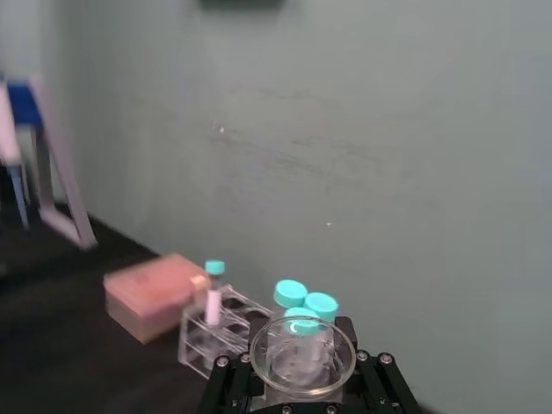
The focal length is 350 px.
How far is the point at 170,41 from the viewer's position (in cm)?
88.4

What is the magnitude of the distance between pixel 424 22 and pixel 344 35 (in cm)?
13.9

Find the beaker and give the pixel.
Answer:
(302, 353)

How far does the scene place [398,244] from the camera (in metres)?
0.659

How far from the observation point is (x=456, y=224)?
0.596 m

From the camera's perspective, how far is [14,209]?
2.338 ft

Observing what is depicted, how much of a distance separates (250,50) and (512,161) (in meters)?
0.547

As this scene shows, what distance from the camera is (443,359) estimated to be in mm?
658

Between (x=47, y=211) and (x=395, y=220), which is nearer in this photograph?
(x=395, y=220)

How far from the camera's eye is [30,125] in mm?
538

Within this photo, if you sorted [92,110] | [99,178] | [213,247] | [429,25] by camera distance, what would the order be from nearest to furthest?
[429,25] < [213,247] < [92,110] < [99,178]

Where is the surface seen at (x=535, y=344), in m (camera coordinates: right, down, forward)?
(0.430, 0.227, 0.569)

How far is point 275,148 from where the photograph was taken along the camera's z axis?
2.525 ft

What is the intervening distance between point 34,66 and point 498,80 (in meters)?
1.534

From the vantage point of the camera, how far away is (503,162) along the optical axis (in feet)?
1.766

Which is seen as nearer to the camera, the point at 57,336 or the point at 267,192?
the point at 57,336

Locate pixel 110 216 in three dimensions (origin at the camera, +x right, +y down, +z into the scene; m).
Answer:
(-0.601, 0.035, 1.250)

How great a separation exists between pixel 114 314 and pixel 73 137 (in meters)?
1.063
